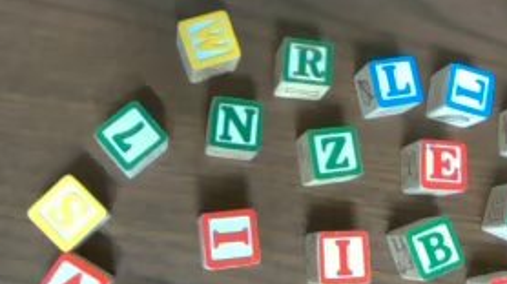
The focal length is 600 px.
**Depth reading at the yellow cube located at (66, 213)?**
31.2 centimetres.

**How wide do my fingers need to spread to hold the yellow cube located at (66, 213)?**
2.9 centimetres.

